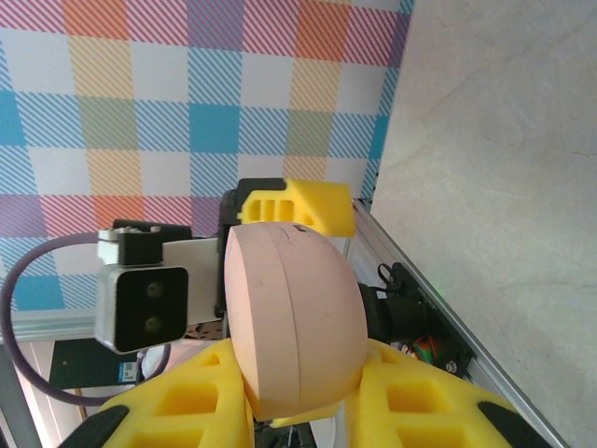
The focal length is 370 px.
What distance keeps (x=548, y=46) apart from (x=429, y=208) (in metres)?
0.236

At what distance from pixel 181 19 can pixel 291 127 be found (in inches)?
9.76

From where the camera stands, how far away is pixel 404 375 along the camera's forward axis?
0.235 feet

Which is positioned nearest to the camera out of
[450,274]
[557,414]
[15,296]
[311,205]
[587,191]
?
[311,205]

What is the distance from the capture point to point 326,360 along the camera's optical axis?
0.070m

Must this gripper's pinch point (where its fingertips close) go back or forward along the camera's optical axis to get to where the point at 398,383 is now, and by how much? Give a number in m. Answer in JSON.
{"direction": "back", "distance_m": 0.023}

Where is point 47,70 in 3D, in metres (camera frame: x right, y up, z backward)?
(-0.380, 0.238, -0.558)

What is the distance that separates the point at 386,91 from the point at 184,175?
41.1cm

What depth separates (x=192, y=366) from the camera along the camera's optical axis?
0.077 m

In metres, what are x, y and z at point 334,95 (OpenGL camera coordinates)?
(0.074, 0.237, -0.668)

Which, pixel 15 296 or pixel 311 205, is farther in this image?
pixel 15 296

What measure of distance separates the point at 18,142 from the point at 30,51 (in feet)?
0.483

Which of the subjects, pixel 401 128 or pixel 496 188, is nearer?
pixel 496 188

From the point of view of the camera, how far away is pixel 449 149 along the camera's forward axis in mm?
476

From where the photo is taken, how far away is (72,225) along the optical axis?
0.684 m

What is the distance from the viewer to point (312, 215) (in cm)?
15.8

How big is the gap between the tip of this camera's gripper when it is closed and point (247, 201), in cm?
11.5

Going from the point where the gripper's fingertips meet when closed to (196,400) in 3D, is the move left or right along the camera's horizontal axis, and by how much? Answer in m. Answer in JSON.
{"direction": "left", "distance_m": 0.021}

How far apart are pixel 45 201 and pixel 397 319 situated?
24.82 inches

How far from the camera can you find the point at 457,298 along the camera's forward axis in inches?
18.14

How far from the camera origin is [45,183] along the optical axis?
63.7 centimetres

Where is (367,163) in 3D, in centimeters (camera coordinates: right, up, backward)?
(15.1, 12.6, -75.0)

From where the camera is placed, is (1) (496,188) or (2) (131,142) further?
(2) (131,142)

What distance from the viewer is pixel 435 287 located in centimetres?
50.7

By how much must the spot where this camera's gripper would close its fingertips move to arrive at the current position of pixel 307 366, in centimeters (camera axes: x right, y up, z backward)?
(0.1, 0.9, 2.4)

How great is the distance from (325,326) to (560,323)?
0.352m

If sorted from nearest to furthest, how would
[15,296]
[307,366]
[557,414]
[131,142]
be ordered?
[307,366] → [557,414] → [131,142] → [15,296]
